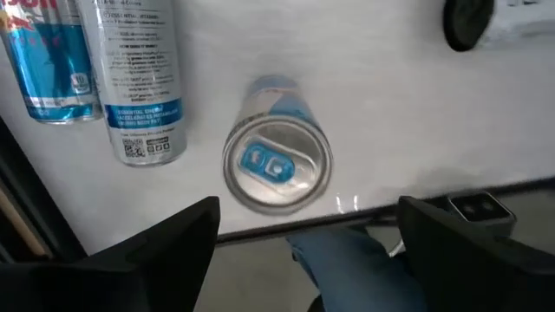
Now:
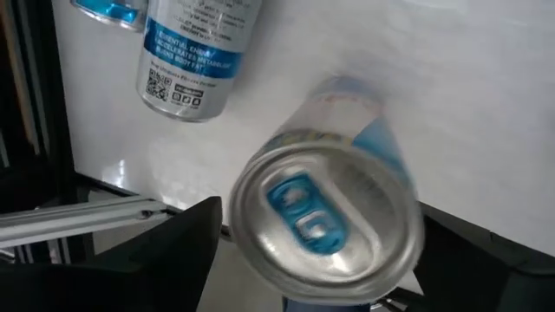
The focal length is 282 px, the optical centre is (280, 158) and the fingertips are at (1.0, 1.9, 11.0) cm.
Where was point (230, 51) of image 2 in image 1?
[172, 100]
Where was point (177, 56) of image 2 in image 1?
[138, 121]
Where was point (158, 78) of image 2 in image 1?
[131, 142]
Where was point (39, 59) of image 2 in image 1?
[22, 180]
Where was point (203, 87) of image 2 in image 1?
[165, 133]
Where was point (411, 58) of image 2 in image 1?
[299, 43]
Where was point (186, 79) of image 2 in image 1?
[151, 134]
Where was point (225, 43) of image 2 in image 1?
[166, 97]
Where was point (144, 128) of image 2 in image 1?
[132, 187]
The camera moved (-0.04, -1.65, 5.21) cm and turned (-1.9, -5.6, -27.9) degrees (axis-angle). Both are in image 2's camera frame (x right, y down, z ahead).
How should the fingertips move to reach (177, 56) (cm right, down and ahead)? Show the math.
Same point in image 1: (138, 121)
Lens distortion: small
Corrected for the turn = (138, 121) rotated by (1.9, 5.6, 27.9) degrees = (203, 59)
Disparity in x = 203 - 177 = 26 px
Pixels from centre = 203 - 280 = -77 px
Depth = (focal length · move right - pixels from centre · move ahead) / disparity = (282 · (-0.04) - (-77) · 5.21) / 26 = (-11.28 - (-401.17)) / 26 = 389.89 / 26 = 15.0 cm
Right of the camera = (x - centre x) · depth / focal length = (177 - 280) · 15.0 / 282 = -5.5 cm
Down from the camera = (y - centre y) · depth / focal length = (56 - 158) · 15.0 / 282 = -5.4 cm
Offset = (right, down, depth) - fingertips = (-5.5, -5.4, 15.0) - (1.0, 1.9, 11.0) = (-6.5, -7.3, 4.0) cm
Is that point where the fingertips would close? no
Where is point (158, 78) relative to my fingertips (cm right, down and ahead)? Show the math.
Same point in image 1: (131, 142)
Lens distortion: small
Corrected for the turn = (131, 142) rotated by (1.9, 5.6, 27.9) degrees = (189, 75)
Disparity in x = 189 - 158 = 31 px
Pixels from centre = 189 - 280 = -91 px
Depth = (focal length · move right - pixels from centre · move ahead) / disparity = (282 · (-0.04) - (-91) · 5.21) / 31 = (-11.28 - (-474.11)) / 31 = 462.83 / 31 = 14.9 cm
Right of the camera = (x - centre x) · depth / focal length = (158 - 280) · 14.9 / 282 = -6.4 cm
Down from the camera = (y - centre y) · depth / focal length = (78 - 158) · 14.9 / 282 = -4.2 cm
Offset = (right, down, depth) - fingertips = (-6.4, -4.2, 14.9) - (1.0, 1.9, 11.0) = (-7.4, -6.1, 3.9) cm
Is that point where the fingertips would close? no
